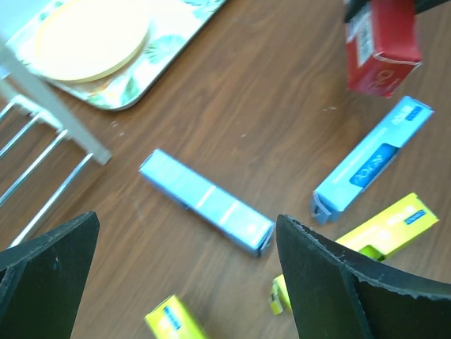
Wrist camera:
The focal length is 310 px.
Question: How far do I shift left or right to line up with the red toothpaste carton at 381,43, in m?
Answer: Right by 0.161 metres

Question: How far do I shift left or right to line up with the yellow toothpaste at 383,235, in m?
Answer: Right by 0.173 metres

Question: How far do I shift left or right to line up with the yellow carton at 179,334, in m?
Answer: Left by 0.012 metres

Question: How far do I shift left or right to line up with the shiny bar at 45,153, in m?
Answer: Left by 0.193 metres

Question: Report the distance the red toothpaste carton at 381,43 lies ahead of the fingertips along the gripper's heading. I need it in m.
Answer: Around 0.171 metres

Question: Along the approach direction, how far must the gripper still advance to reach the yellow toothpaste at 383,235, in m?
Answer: Around 0.060 metres

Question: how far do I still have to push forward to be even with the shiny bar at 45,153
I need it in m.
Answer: Around 0.201 metres

